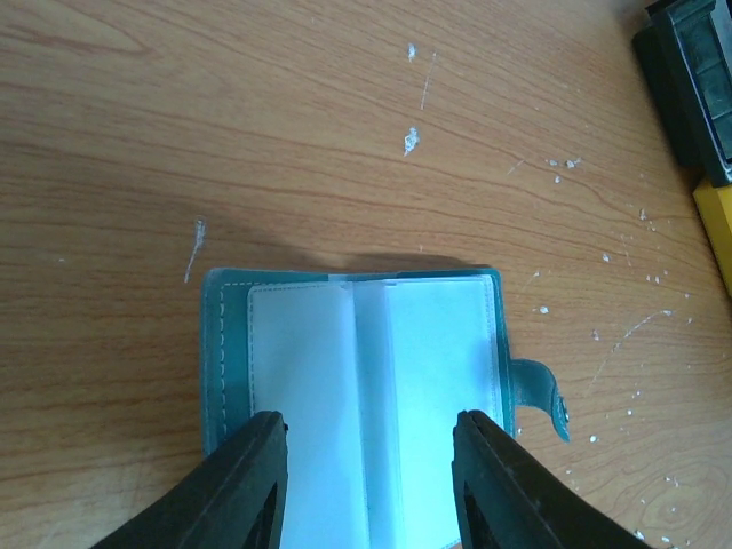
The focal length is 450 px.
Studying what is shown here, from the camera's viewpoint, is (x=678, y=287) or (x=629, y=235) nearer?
(x=629, y=235)

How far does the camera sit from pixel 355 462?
14.5 centimetres

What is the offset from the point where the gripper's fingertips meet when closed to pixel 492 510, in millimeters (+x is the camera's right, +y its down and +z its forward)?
(20, 4, -22)

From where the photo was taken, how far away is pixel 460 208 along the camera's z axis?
195 mm

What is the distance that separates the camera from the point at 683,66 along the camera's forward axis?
271 millimetres

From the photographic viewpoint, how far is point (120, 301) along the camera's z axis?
0.395 ft

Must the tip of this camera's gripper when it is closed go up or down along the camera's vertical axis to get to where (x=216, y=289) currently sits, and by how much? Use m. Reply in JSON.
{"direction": "up", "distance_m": 0.031}

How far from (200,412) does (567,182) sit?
215 mm

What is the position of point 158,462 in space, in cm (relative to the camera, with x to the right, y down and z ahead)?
(-5.6, 5.2, 12.2)

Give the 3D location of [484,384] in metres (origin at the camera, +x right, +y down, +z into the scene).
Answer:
(0.047, 0.042, 0.173)

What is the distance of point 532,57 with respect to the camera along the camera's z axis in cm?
23.3

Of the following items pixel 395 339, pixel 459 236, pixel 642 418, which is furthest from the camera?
pixel 642 418

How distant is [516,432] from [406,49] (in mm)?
175

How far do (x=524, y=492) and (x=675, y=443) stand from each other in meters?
0.306

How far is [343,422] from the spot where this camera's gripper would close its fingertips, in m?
0.051

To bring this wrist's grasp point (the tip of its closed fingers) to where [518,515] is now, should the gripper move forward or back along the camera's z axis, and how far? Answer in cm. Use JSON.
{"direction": "back", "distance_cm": 3.5}

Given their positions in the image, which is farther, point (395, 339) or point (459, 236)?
point (459, 236)

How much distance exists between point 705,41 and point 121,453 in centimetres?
35.3

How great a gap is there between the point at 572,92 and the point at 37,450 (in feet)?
0.938

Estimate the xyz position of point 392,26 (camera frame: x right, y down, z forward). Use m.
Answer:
(0.012, -0.102, 0.182)

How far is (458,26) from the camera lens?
203 millimetres

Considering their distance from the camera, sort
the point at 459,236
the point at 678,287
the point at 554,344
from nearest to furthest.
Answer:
the point at 459,236 < the point at 554,344 < the point at 678,287

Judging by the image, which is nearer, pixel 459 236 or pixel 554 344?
pixel 459 236

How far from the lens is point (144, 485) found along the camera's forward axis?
0.394 ft

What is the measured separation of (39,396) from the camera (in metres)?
0.109

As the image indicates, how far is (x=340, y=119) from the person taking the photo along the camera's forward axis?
6.46 inches

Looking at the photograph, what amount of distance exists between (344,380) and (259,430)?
6.4 cm
